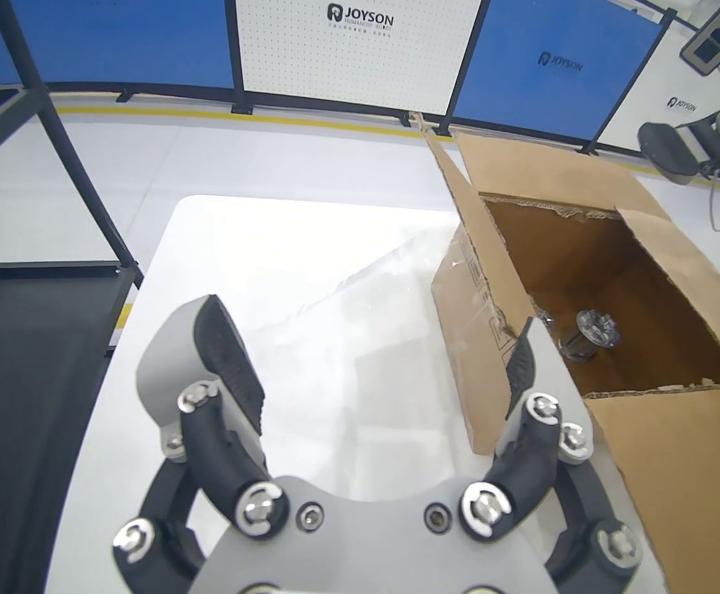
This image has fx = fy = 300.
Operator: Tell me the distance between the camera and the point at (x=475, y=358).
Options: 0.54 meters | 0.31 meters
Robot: 0.31 meters
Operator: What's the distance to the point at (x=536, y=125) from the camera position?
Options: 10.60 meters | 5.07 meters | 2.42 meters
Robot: 2.42 meters
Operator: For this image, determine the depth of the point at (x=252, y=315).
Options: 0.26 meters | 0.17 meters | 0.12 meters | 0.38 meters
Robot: 0.38 meters
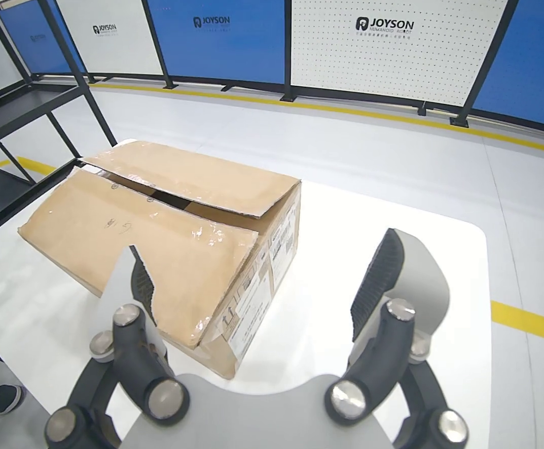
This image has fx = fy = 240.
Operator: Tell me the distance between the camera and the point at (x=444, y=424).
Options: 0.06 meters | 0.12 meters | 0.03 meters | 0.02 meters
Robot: 0.06 meters
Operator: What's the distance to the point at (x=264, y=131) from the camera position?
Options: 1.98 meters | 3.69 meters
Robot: 1.98 meters
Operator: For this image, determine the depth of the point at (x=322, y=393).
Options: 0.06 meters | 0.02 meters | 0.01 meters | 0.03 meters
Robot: 0.06 meters
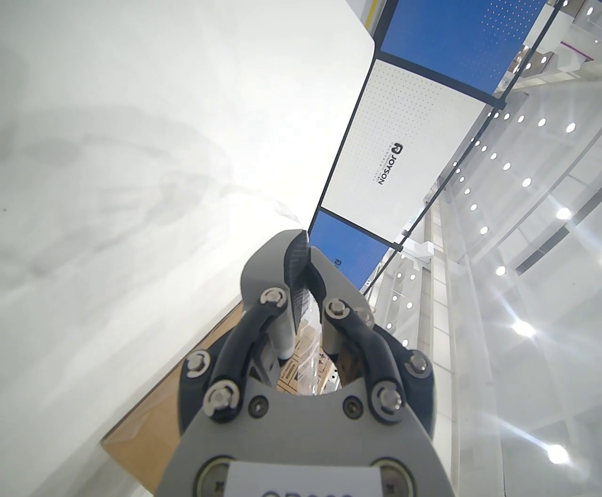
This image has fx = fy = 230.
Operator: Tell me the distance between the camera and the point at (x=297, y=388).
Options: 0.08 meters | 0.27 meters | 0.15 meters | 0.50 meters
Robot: 0.27 meters
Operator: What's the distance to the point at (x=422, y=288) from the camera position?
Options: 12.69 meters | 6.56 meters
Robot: 6.56 meters
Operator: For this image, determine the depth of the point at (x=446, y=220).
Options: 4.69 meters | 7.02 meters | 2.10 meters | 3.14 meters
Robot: 7.02 meters
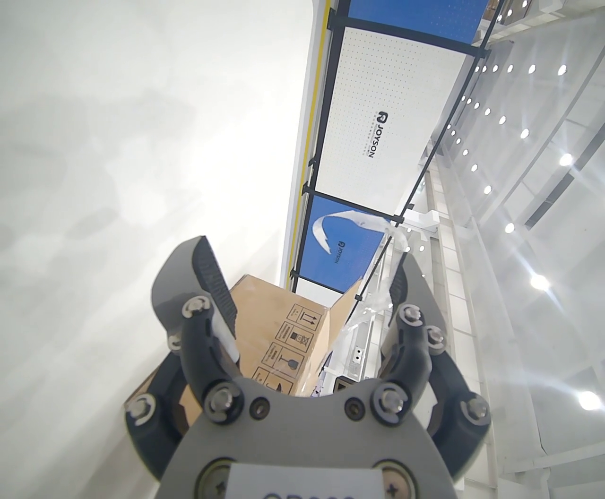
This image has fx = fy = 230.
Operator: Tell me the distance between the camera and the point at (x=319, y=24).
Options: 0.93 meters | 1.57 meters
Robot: 1.57 meters
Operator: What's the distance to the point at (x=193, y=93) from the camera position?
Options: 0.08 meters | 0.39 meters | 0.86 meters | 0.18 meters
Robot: 0.18 meters
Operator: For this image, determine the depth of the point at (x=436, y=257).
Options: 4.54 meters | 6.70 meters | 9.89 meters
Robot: 6.70 meters
